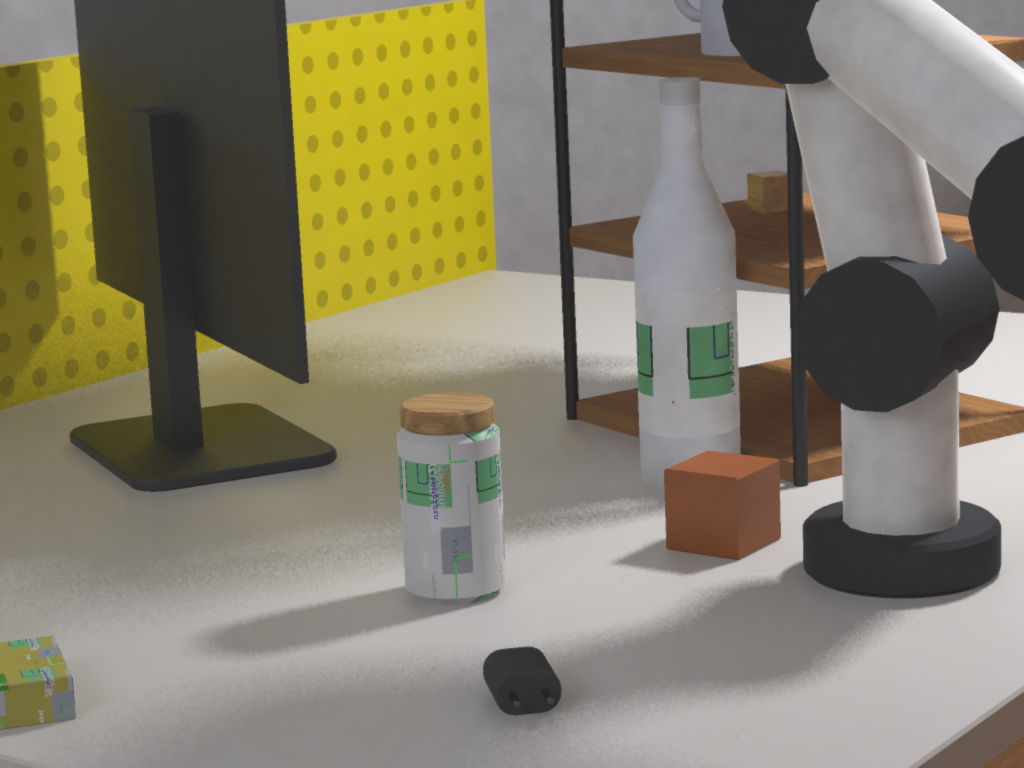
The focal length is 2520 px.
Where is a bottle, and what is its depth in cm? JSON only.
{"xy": [685, 300], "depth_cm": 184.9}
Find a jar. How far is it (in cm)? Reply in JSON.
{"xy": [451, 498], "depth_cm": 160.9}
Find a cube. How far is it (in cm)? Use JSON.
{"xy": [767, 191], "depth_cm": 210.3}
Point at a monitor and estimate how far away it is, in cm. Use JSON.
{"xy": [196, 227], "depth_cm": 198.1}
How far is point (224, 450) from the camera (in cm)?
202.0
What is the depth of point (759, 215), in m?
2.095
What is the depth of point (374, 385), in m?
2.274
